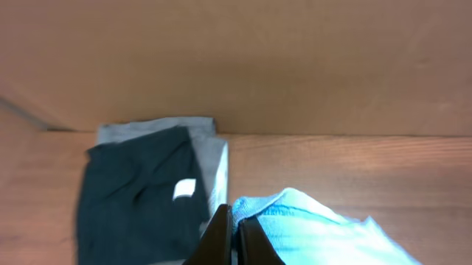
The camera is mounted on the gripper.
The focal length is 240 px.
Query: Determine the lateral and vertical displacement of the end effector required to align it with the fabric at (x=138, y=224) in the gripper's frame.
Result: left 15.9 cm, then down 23.0 cm
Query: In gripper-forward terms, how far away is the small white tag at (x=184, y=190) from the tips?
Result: around 24.4 cm
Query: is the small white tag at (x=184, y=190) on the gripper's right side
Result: no
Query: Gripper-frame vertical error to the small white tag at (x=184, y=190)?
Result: down 18.9 cm
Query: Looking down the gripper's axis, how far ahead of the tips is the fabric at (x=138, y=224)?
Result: around 20.8 cm
